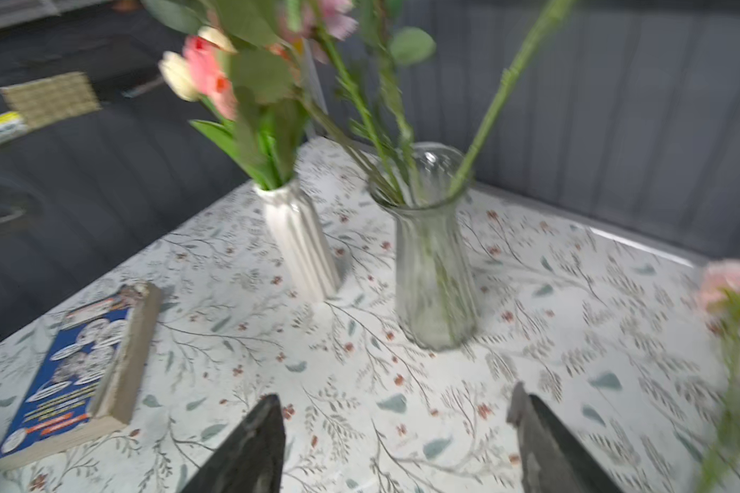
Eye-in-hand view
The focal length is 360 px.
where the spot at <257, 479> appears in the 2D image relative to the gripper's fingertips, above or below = below
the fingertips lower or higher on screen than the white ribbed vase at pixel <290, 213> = lower
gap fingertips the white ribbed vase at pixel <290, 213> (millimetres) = 349
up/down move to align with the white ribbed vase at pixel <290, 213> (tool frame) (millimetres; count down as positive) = 100
